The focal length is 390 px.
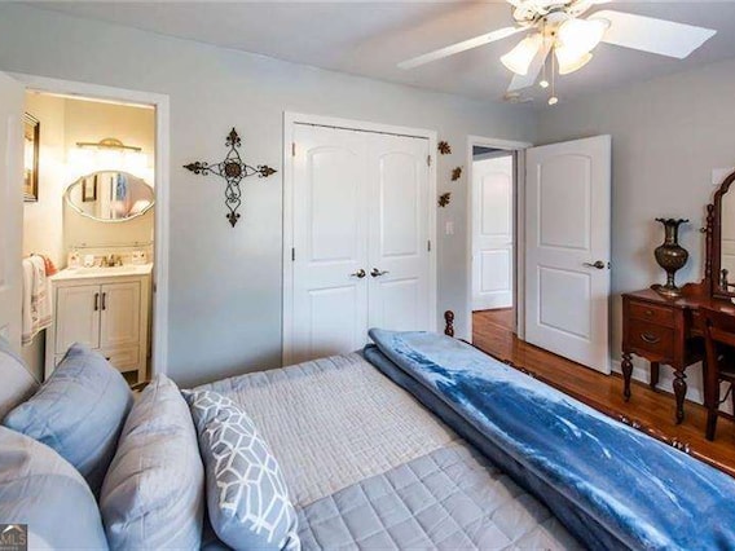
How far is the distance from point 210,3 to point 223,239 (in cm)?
130

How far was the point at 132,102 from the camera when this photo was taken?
2.27 m

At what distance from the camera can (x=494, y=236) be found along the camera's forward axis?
5.83m

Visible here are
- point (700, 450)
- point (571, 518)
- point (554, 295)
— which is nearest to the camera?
point (571, 518)

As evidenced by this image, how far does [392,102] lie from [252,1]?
138 centimetres

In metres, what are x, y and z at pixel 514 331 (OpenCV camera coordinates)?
(1.63, 0.63, 4.32)

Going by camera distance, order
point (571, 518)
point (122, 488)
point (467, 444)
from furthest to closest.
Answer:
point (467, 444)
point (571, 518)
point (122, 488)

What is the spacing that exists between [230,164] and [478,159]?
3852 millimetres

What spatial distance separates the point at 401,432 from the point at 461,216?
2454mm

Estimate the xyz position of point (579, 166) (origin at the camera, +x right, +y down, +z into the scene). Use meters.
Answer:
(1.79, -0.93, 3.30)

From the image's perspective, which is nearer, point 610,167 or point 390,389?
point 390,389

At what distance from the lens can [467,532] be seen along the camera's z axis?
92cm

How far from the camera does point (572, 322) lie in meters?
3.46

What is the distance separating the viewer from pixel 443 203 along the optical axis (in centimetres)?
332

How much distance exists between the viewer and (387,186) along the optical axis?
3.10 meters

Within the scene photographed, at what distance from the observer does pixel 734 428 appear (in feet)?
8.08

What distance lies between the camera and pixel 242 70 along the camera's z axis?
8.30 ft

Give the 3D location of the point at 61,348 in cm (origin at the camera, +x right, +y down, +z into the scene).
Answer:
(-234, 56, 290)

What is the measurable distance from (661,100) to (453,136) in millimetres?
1524

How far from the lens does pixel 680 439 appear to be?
2361mm

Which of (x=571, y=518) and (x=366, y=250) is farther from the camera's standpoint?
(x=366, y=250)

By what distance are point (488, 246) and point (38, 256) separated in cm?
518

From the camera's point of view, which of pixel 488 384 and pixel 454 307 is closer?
pixel 488 384
